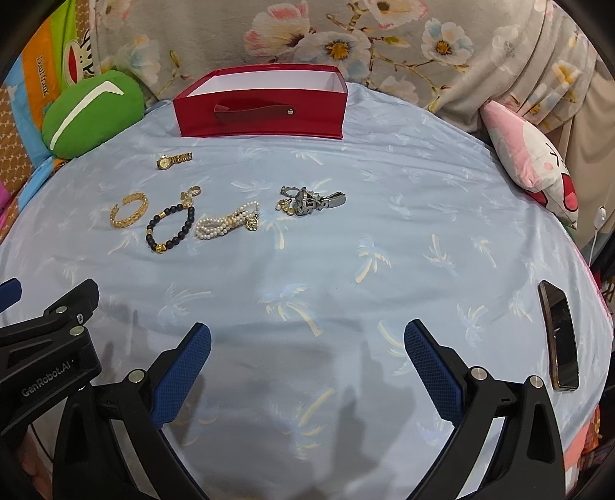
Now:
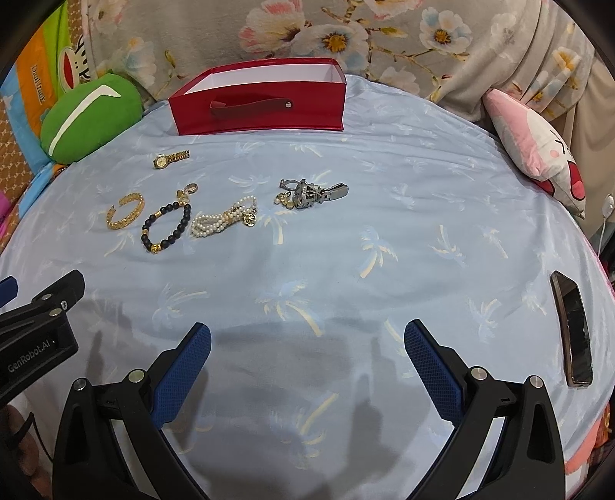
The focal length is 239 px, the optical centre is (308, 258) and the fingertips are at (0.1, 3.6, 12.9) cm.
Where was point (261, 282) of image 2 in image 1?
[263, 284]
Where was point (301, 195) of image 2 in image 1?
[301, 202]
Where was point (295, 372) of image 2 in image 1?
[295, 368]
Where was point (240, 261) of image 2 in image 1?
[243, 264]
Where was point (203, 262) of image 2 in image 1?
[207, 263]
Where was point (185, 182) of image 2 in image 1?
[188, 185]
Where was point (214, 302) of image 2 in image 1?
[218, 303]
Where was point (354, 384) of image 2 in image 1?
[349, 382]
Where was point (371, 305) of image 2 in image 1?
[367, 308]
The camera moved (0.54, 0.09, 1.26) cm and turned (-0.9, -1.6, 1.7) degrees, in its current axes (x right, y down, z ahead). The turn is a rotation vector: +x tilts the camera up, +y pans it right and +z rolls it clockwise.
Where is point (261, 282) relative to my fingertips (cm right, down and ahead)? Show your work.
Same point in image 1: (263, 284)
Lens distortion: small
Corrected for the turn = (263, 284) rotated by (0.9, 1.6, -1.7) degrees = (271, 281)
Parallax in x = 271 - 261 = 10 px
Pixels from centre = 271 - 308 = -37 px
Depth = (focal length * move right - pixels from centre * move ahead) / parallax = (239 * 0.54 - (-37) * 1.26) / 10 = (129.06 - (-46.62)) / 10 = 175.68 / 10 = 17.6 cm
Right of the camera = (x - centre x) * depth / focal length = (261 - 308) * 17.6 / 239 = -3.5 cm
Down from the camera = (y - centre y) * depth / focal length = (282 - 258) * 17.6 / 239 = 1.8 cm
From the fingertips = (right, down, depth) - fingertips = (-3.5, 1.8, 17.6) - (0.1, 3.6, 12.9) = (-3.6, -1.8, 4.7) cm
Would the fingertips close on that exact spot? no
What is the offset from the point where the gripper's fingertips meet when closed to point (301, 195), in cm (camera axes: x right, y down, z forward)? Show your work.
Same point in image 1: (301, 202)
Lens distortion: small
Corrected for the turn = (301, 202) rotated by (0.9, 1.6, -1.7) degrees = (306, 198)
Parallax in x = 306 - 301 = 5 px, too small to triangulate
Depth by eye ~ 24.1 cm
Right of the camera ~ -0.8 cm
Down from the camera ~ -6.5 cm
From the fingertips = (right, down, depth) - fingertips = (-0.8, -6.5, 24.1) - (0.1, 3.6, 12.9) = (-0.9, -10.1, 11.2) cm
Would the fingertips close on that exact spot? no
